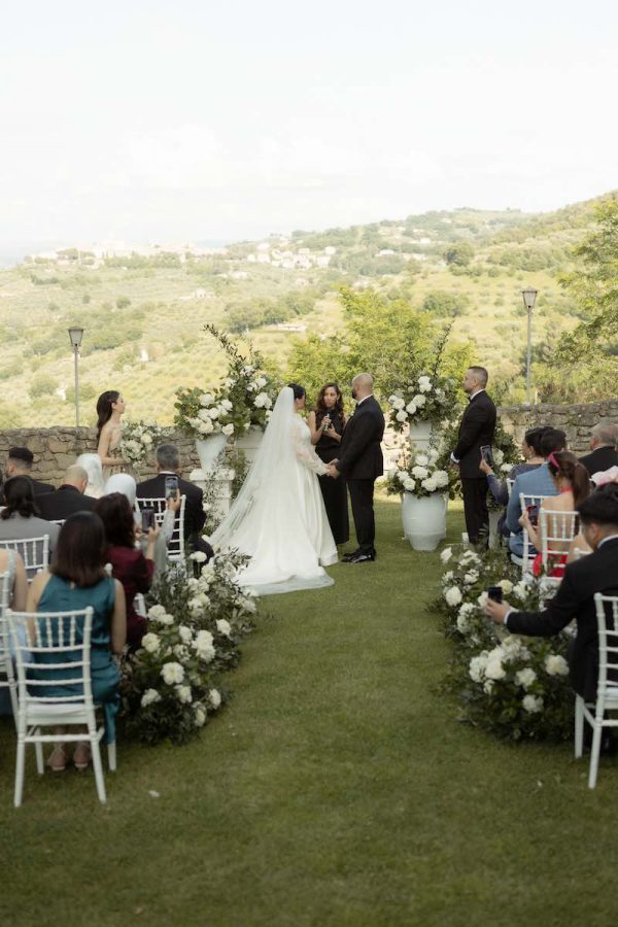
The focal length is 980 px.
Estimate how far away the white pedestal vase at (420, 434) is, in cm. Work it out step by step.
Edge pixels: (421, 421), (421, 451)
True size: about 31.9 cm
Size in the image = 451 - 421 = 30 px
Distance from the camera = focal length * true size / size in the image = 980 * 31.9 / 30 = 1042.1 cm
